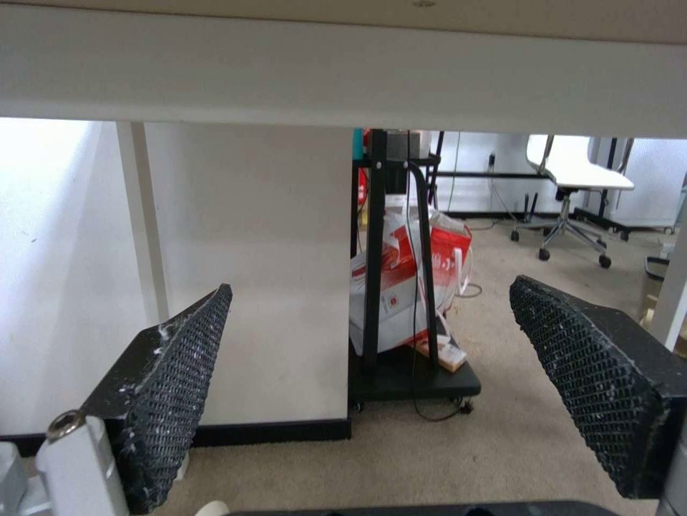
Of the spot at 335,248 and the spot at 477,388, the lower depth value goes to the spot at 335,248.
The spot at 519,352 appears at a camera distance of 139 centimeters.
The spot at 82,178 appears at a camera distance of 74 centimeters.
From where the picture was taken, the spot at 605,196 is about 280 centimeters away.
